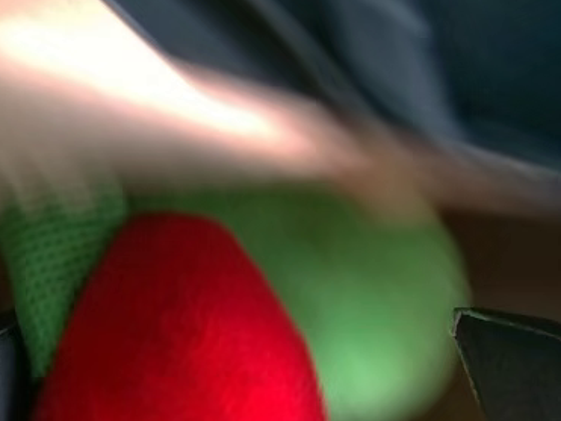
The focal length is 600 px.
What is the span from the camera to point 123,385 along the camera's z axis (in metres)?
0.071

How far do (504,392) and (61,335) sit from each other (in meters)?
0.066

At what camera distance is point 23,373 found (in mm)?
76

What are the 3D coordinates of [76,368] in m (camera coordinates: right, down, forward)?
(-0.026, 0.020, 0.073)

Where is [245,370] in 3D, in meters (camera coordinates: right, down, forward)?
(-0.005, 0.021, 0.077)

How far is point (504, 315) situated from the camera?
9.7 cm

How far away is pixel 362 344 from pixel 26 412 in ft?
0.211

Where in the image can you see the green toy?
(371,302)

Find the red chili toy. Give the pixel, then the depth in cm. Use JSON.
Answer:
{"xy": [176, 391], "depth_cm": 7.2}

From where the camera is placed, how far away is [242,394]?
2.95 inches

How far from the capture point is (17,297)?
7.7 centimetres

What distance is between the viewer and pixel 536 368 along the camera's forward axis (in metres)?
0.085

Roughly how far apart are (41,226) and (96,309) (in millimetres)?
14

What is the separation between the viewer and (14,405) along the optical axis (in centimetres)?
7.2

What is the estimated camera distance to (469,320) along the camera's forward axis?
103 mm

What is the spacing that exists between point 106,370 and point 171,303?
1.2 cm
